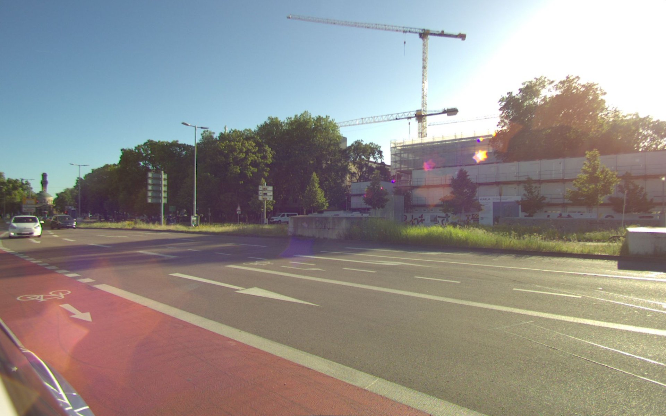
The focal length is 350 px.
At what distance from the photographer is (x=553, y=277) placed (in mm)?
7356

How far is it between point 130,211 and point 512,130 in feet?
251

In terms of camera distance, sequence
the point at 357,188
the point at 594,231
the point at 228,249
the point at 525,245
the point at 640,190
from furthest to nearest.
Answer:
the point at 357,188
the point at 640,190
the point at 594,231
the point at 228,249
the point at 525,245

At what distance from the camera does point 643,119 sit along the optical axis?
5495 centimetres

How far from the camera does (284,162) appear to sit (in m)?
76.3

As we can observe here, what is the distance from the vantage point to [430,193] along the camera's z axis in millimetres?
52217

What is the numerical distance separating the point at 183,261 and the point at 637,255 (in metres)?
13.2

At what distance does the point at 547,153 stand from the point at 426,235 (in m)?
45.7

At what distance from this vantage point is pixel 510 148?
191 feet

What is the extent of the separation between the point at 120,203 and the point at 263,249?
248 feet

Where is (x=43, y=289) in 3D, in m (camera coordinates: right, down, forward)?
(-5.71, 1.62, 6.95)

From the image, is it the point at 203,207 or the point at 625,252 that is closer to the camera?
the point at 625,252

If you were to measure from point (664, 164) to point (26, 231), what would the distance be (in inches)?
2244

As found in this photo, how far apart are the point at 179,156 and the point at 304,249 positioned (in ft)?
237

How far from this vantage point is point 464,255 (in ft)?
36.4

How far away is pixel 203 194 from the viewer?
59872 mm

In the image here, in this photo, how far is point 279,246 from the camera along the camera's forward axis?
15.0 meters

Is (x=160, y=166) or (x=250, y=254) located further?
(x=160, y=166)

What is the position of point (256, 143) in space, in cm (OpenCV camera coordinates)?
(-1425, -1227, 6889)

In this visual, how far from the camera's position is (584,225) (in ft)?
97.6

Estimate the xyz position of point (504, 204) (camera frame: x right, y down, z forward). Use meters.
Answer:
(22.46, -0.24, 44.10)

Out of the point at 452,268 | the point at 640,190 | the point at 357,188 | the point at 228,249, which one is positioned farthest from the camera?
the point at 357,188
